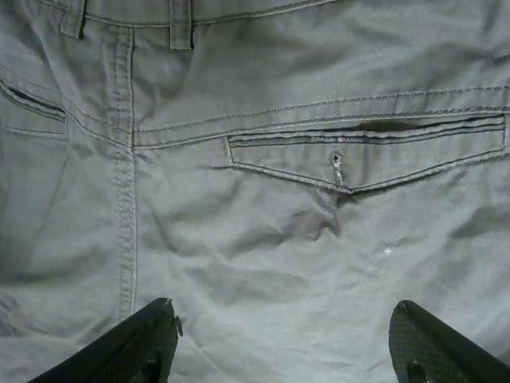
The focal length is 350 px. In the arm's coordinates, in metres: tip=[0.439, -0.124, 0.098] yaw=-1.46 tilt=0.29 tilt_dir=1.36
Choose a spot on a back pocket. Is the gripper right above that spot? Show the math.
Back pocket: at (372, 144)
Spot straight below the gripper: (335, 193)
Gap right in the image ≈ 0.017 m
Gap up in the image ≈ 0.028 m
Image right, in the arm's axes = (cos(yaw), sin(yaw)) = (cos(-1.46), sin(-1.46)) = (0.111, -0.994)
Image up, in the arm's axes = (-sin(yaw), cos(yaw)) = (0.994, 0.111)
Move = gap right · image right + gap up · image up = 0.017 · (0.111, -0.994) + 0.028 · (0.994, 0.111) = (0.030, -0.014) m
Goal = tip + move = (0.439, -0.124) + (0.030, -0.014) = (0.469, -0.138) m
Distance to move = √(0.030² + (-0.014)²) = 0.033 m
Lined up (within 0.02 m)? 0.033 ≥ 0.02, so no
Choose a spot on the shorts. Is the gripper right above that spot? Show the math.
Shorts: at (317, 213)
Spot straight below the gripper: (335, 193)
Gap right in the image ≈ -0.010 m
Gap up in the image ≈ -0.014 m
Image right, in the arm's axes = (cos(yaw), sin(yaw)) = (cos(-1.46), sin(-1.46)) = (0.111, -0.994)
Image up, in the arm's axes = (-sin(yaw), cos(yaw)) = (0.994, 0.111)
Move = gap right · image right + gap up · image up = -0.010 · (0.111, -0.994) + (-0.014) · (0.994, 0.111) = (-0.015, 0.008) m
Goal = tip + move = (0.439, -0.124) + (-0.015, 0.008) = (0.424, -0.116) m
Distance to move = √((-0.015)² + 0.008²) = 0.017 m
Lined up (within 0.02 m)? 0.017 < 0.02, so yes
